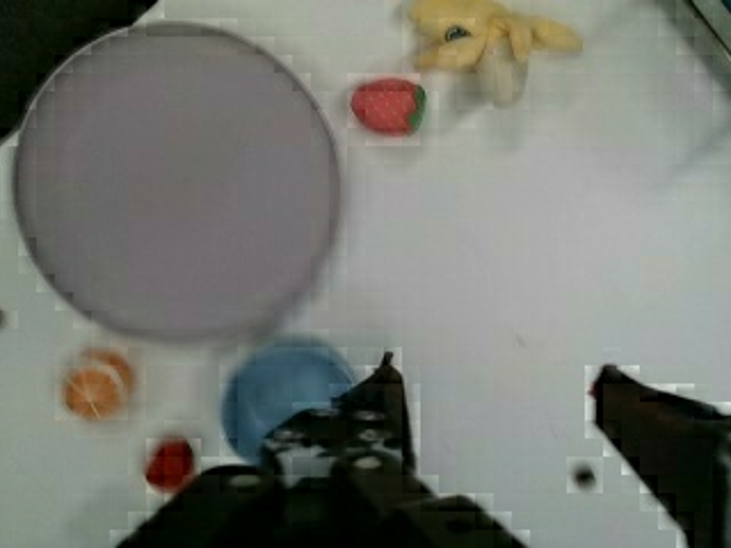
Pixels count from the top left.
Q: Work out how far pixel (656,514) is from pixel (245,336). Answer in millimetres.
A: 348 millimetres.
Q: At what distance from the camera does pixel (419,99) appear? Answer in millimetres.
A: 548 millimetres.
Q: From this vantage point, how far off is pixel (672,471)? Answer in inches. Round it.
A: 6 inches.
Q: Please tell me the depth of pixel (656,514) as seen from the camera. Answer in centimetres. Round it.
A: 55 centimetres.
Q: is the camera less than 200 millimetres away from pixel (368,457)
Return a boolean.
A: True
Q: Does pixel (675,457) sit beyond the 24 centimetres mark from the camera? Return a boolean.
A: False
